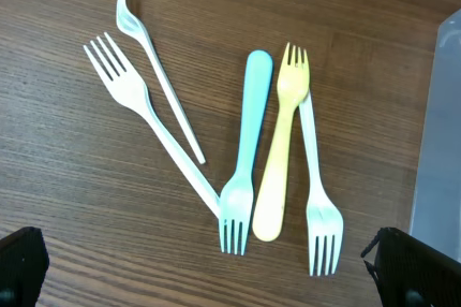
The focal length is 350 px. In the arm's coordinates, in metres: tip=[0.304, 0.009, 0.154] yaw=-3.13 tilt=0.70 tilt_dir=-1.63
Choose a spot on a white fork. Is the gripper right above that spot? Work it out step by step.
White fork: at (325, 220)
Going straight down, the gripper lands at: (197, 220)
Error right in the image ≈ 0.095 m
Error up in the image ≈ 0.001 m
Image right, in the arm's axes = (cos(yaw), sin(yaw)) = (cos(-3.13), sin(-3.13)) = (-1.000, -0.012)
Image up, in the arm's axes = (-sin(yaw), cos(yaw)) = (0.012, -1.000)
Move = error right * image right + error up * image up = 0.095 * (-1.000, -0.012) + 0.001 * (0.012, -1.000) = (-0.095, -0.002) m
New position = tip + move = (0.304, 0.009) + (-0.095, -0.002) = (0.209, 0.007) m
Distance to move = sqrt((-0.095)^2 + (-0.002)^2) = 0.095 m
Lined up (within 0.02 m)? 0.095 >= 0.02, so no
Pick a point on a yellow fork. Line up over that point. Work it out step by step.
Yellow fork: at (294, 72)
Going straight down, the gripper lands at: (197, 220)
Error right in the image ≈ 0.075 m
Error up in the image ≈ 0.116 m
Image right, in the arm's axes = (cos(yaw), sin(yaw)) = (cos(-3.13), sin(-3.13)) = (-1.000, -0.012)
Image up, in the arm's axes = (-sin(yaw), cos(yaw)) = (0.012, -1.000)
Move = error right * image right + error up * image up = 0.075 * (-1.000, -0.012) + 0.116 * (0.012, -1.000) = (-0.074, -0.117) m
New position = tip + move = (0.304, 0.009) + (-0.074, -0.117) = (0.230, -0.108) m
Distance to move = sqrt((-0.074)^2 + (-0.117)^2) = 0.138 m
Already lined up (within 0.02 m)? 0.138 >= 0.02, so no
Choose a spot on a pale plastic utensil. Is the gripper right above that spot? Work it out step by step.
Pale plastic utensil: at (237, 191)
Going straight down, the gripper lands at: (197, 220)
Error right in the image ≈ 0.028 m
Error up in the image ≈ 0.022 m
Image right, in the arm's axes = (cos(yaw), sin(yaw)) = (cos(-3.13), sin(-3.13)) = (-1.000, -0.012)
Image up, in the arm's axes = (-sin(yaw), cos(yaw)) = (0.012, -1.000)
Move = error right * image right + error up * image up = 0.028 * (-1.000, -0.012) + 0.022 * (0.012, -1.000) = (-0.028, -0.022) m
New position = tip + move = (0.304, 0.009) + (-0.028, -0.022) = (0.276, -0.013) m
Distance to move = sqrt((-0.028)^2 + (-0.022)^2) = 0.036 m
Lined up (within 0.02 m)? 0.036 >= 0.02, so no
